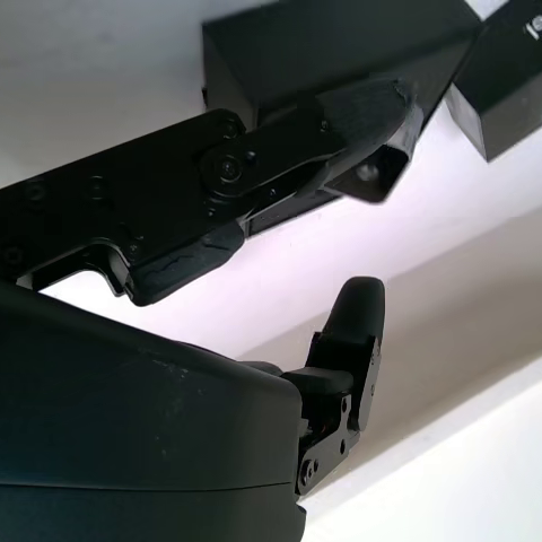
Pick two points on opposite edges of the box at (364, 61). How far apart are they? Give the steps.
True span ≈ 9.5 cm
Edges: (205, 65), (462, 60)
Span in the image = √((462 − 205)² + (65 − 60)²) = 257 px
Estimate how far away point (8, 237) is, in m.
0.070
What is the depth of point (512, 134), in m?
0.274
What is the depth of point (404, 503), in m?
0.958
